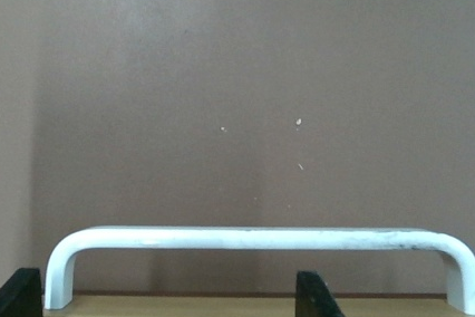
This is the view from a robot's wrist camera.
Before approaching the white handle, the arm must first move 114 mm right and 1 mm down.
